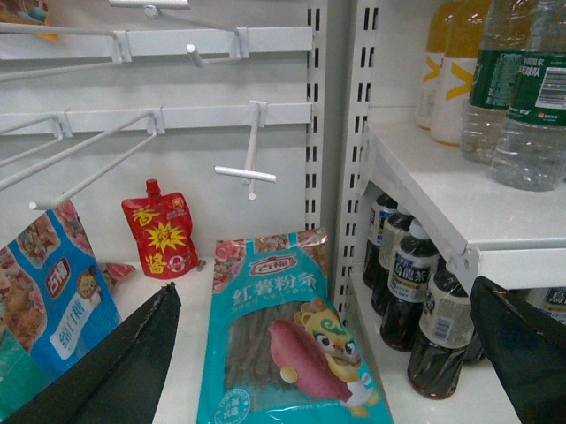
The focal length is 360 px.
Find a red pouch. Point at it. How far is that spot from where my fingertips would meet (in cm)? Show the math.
Where the fingertips would meet: at (322, 301), depth ≈ 10.0 cm
Red pouch: at (163, 237), depth ≈ 57.1 cm
Forward = object depth - fingertip depth = 57.1 - 10.0 = 47.1 cm
Right of the fingertips ≈ -21.5 cm
Down from the fingertips ≈ 0.3 cm
Straight-line distance = √(forward² + right² + down²) = √(47.1² + (-21.5)² + 0.3²) = 51.8 cm
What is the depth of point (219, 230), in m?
0.629
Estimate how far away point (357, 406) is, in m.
0.366
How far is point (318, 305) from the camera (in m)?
0.475
